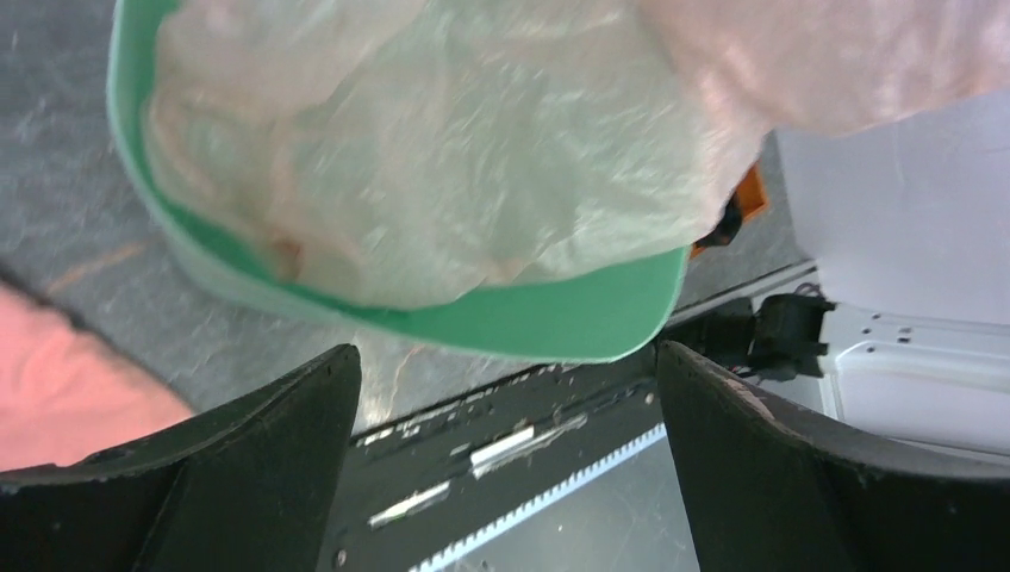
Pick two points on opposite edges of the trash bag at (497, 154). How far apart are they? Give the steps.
Actual size ≈ 22.9 cm
Edge pixels: (148, 154), (755, 154)
Apparent size = 755 − 148 = 607 px
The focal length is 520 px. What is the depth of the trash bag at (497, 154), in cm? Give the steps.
Distance = focal length × actual size ÷ apparent size = 520 × 22.9 ÷ 607 = 19.6 cm
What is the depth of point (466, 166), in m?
0.196
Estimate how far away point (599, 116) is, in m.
0.209
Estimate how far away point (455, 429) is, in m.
0.444
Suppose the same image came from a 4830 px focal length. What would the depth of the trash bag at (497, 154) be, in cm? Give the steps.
Distance = focal length × actual size ÷ apparent size = 4830 × 22.9 ÷ 607 = 182.2 cm
